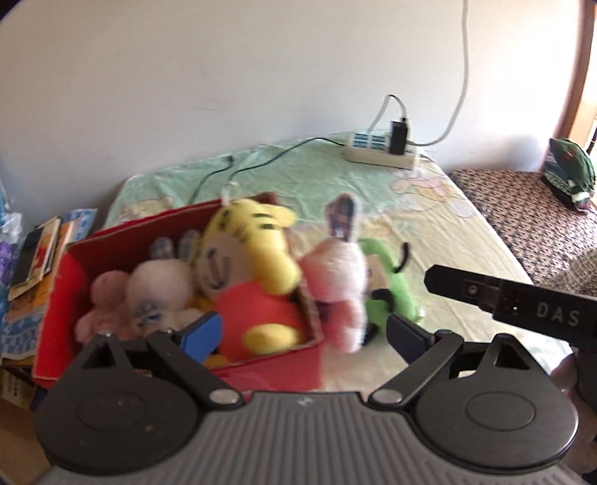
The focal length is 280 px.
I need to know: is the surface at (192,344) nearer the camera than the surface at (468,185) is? Yes
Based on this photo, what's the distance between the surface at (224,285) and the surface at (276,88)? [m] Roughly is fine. 0.52
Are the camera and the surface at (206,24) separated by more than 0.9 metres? No
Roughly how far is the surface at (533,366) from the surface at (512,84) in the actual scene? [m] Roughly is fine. 1.05
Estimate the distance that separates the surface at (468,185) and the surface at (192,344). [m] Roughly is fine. 0.90
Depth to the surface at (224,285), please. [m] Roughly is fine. 0.24
